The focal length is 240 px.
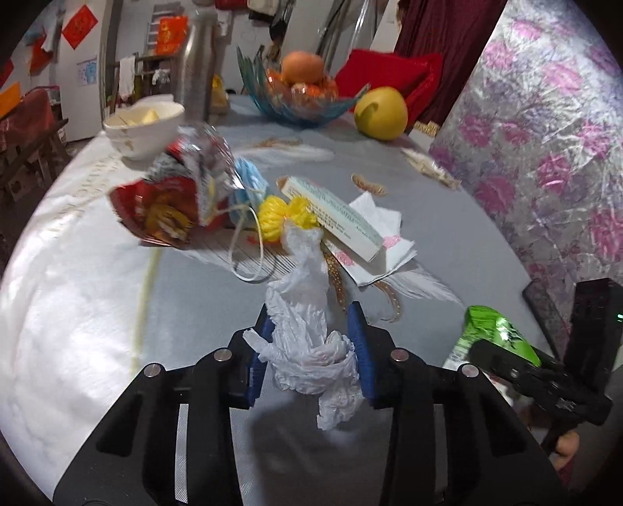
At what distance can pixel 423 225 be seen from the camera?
301 mm

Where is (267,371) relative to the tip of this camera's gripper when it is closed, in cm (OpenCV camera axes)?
(-2.8, 4.2, 0.5)

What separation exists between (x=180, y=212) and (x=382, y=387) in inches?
6.66

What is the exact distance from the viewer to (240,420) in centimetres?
10.9

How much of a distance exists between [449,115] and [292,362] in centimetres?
79.0

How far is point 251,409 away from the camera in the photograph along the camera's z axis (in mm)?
116

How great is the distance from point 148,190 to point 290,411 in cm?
17.6

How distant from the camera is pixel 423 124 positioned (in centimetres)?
72.5

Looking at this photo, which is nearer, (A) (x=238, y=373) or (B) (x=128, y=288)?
(A) (x=238, y=373)

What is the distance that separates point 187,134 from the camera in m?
0.13

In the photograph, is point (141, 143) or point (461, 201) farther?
point (461, 201)

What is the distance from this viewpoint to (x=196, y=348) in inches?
5.14

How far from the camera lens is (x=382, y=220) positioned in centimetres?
26.1

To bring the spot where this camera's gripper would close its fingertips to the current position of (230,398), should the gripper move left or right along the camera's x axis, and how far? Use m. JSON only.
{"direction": "left", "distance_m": 0.026}

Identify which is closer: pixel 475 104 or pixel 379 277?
pixel 379 277

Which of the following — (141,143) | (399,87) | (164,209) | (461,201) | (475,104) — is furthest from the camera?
(399,87)

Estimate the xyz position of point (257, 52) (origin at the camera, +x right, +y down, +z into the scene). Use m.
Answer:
(-0.513, -1.822, 1.624)

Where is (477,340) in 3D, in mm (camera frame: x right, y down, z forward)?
(111, 62, 125)

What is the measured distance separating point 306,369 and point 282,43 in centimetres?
233.4

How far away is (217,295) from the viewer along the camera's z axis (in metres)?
0.16

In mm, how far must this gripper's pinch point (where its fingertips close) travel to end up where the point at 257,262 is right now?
77

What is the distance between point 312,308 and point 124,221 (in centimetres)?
16.4

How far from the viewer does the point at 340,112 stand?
41.5cm

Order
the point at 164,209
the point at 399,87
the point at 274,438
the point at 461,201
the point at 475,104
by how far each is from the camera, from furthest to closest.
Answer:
the point at 399,87 → the point at 475,104 → the point at 461,201 → the point at 164,209 → the point at 274,438

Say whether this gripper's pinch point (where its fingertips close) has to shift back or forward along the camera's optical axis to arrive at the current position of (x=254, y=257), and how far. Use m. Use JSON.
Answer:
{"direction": "forward", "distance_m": 0.061}

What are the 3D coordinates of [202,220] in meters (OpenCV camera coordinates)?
(-0.077, -0.020, 0.155)

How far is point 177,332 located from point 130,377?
0.158 ft
